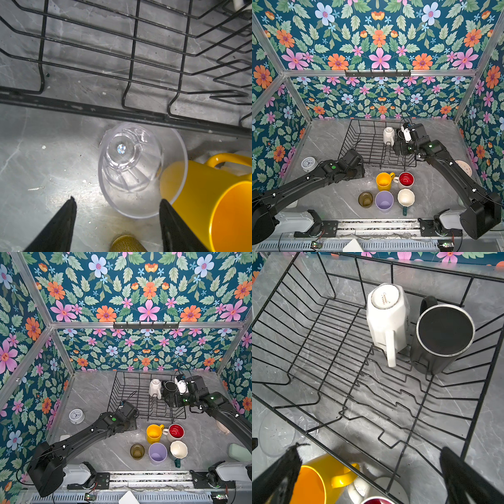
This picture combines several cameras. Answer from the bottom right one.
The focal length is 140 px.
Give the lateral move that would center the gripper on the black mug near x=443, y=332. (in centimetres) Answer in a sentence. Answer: Centering the tool tip on the black mug near x=443, y=332 calls for a sideways translation of 11.0 cm to the right.
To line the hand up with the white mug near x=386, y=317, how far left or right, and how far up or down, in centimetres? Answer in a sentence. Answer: Pointing the fingers straight at the white mug near x=386, y=317 calls for a shift of 3.1 cm to the right and 6.2 cm up.
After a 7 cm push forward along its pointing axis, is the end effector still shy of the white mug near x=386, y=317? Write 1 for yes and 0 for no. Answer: 1
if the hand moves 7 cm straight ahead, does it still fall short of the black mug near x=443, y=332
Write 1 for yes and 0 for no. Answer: 1
